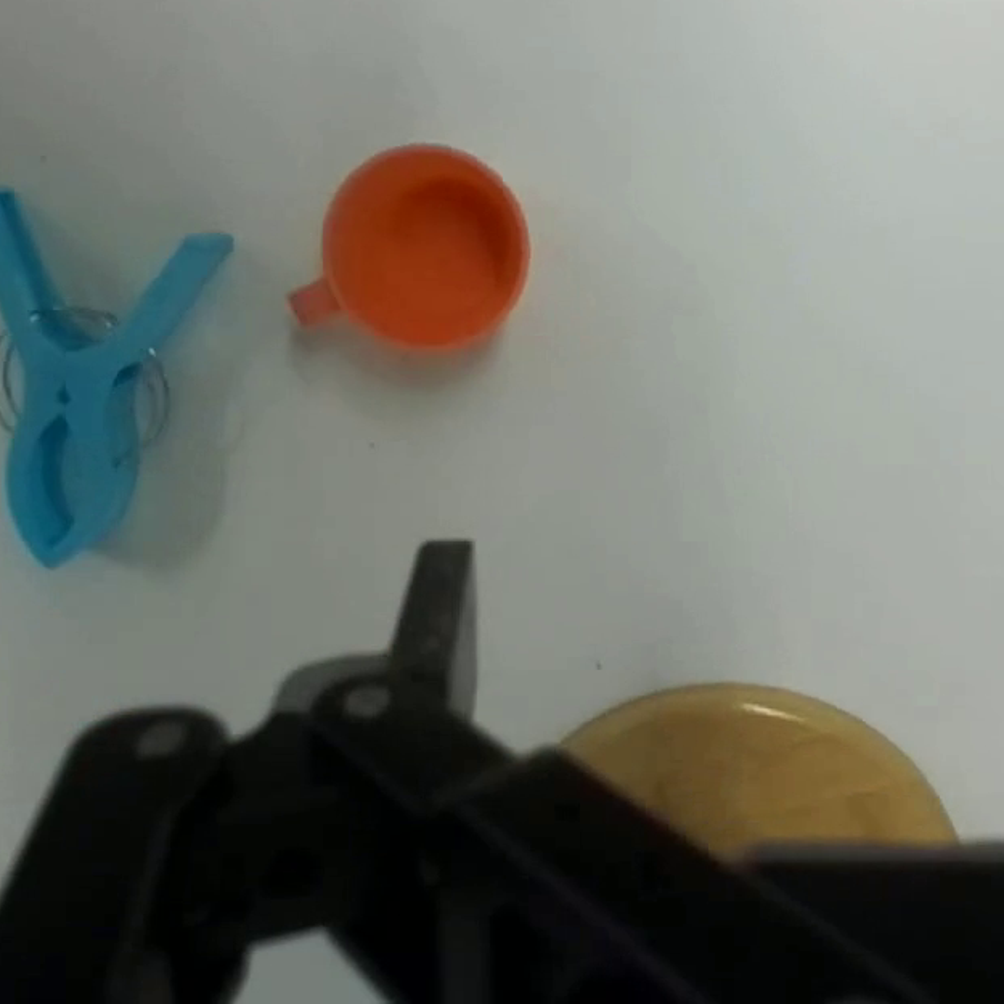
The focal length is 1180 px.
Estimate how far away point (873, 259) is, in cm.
35.7
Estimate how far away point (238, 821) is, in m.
0.109
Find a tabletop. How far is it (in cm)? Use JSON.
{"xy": [890, 297], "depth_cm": 35.9}
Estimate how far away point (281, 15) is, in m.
0.354
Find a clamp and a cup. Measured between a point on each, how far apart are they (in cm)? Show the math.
Clamp: pixel (73, 391), depth ≈ 36.5 cm
Cup: pixel (426, 254), depth ≈ 35.2 cm
Gap in the image plane ≈ 11.8 cm
Depth gap = 36.5 − 35.2 = 1.3 cm
Total distance = √(gap in the image plane² + depth gap²) = √(11.8² + 1.3²) = 11.9 cm
